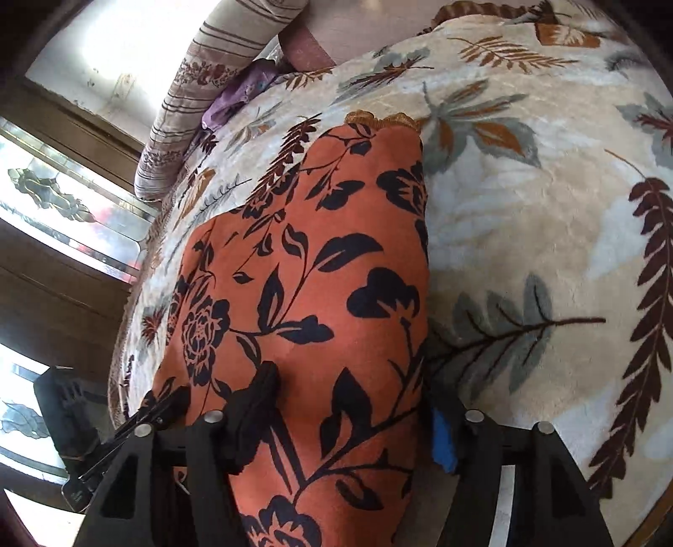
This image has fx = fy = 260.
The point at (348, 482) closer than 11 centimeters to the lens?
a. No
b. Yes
b. Yes
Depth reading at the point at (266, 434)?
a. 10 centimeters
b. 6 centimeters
a. 10 centimeters
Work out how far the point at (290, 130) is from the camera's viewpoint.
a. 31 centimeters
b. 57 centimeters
a. 31 centimeters
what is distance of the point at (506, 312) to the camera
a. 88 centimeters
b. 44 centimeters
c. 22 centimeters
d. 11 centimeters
d. 11 centimeters
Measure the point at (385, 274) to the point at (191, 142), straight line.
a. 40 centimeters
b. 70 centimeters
b. 70 centimeters
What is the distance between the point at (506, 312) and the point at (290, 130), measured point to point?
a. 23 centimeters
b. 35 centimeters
b. 35 centimeters
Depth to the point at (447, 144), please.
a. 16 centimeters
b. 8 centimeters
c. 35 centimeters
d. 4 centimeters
a. 16 centimeters
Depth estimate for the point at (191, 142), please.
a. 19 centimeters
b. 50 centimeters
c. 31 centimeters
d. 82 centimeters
b. 50 centimeters
